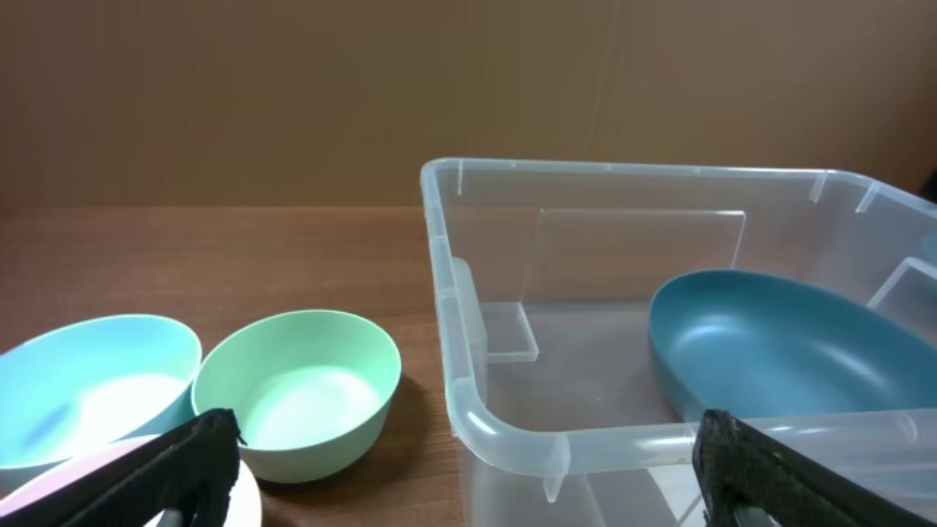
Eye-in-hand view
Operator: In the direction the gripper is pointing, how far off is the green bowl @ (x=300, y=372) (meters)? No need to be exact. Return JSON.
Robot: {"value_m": 0.20}
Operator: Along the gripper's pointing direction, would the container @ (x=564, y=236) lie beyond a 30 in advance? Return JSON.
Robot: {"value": false}
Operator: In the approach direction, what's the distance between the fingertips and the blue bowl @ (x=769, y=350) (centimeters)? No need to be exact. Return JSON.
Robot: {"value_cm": 23}
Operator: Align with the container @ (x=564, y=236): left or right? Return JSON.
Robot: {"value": "right"}
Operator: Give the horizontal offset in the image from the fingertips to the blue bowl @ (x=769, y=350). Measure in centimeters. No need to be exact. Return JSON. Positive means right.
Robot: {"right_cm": 23}
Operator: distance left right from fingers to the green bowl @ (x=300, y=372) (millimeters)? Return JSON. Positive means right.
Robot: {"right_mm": -121}
